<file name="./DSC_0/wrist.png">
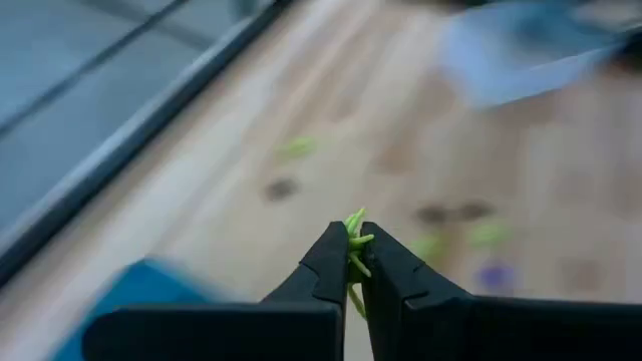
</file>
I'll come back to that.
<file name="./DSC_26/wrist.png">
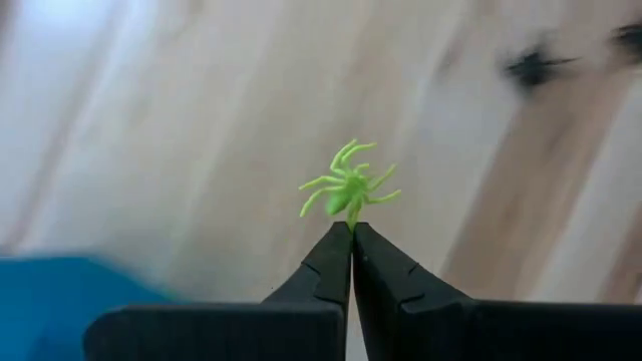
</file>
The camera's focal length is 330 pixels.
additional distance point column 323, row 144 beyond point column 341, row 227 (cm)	7.3
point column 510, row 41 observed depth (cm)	16.4
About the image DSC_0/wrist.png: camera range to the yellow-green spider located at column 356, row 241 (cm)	9.3
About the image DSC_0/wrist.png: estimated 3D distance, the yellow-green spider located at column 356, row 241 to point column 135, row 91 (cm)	188.2
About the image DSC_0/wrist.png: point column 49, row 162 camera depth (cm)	139.3
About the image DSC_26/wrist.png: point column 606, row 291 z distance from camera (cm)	15.6
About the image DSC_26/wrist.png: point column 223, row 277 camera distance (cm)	17.8
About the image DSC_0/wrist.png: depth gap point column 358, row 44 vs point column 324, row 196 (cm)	14.4
